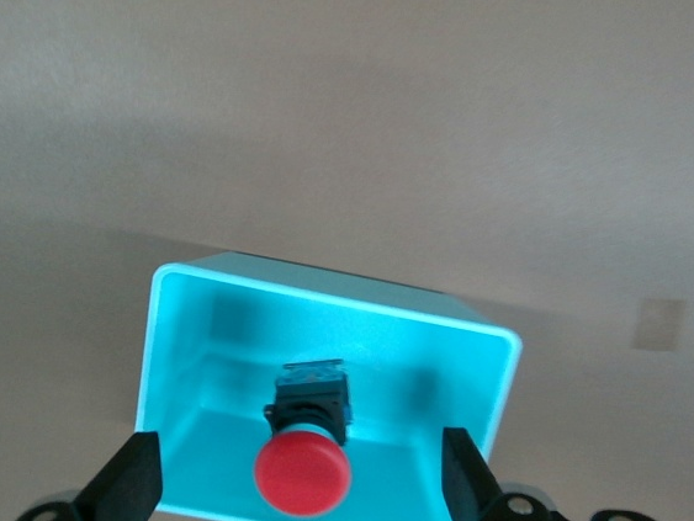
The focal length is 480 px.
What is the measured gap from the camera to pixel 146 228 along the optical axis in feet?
0.828

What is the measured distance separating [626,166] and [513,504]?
0.205 m

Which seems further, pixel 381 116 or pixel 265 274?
pixel 381 116

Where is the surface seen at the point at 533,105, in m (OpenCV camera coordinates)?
(0.093, -0.078, 0.241)

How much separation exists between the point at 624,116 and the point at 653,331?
0.119 metres

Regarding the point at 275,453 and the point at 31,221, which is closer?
the point at 275,453

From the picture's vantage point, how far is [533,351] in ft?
0.882

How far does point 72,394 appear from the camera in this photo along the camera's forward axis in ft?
0.895

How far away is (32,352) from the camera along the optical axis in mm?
267

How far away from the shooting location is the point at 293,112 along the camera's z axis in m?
0.240

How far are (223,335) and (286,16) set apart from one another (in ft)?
0.558

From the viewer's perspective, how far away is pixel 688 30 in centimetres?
23.5

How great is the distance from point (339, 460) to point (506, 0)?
22.6 centimetres

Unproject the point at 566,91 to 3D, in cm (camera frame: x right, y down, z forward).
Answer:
(10.9, -8.4, 24.0)

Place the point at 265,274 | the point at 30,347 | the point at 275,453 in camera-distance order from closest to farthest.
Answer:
the point at 275,453
the point at 265,274
the point at 30,347

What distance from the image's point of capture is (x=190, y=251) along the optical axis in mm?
256

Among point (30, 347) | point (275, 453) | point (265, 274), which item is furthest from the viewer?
point (30, 347)

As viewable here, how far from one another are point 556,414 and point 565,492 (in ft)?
0.173

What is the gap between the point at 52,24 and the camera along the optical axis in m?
0.230

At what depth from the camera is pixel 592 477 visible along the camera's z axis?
11.28 inches

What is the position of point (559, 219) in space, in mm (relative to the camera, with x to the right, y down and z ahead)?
(111, -21, 253)

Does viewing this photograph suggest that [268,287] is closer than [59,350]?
Yes

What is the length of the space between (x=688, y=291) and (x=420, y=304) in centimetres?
15.7
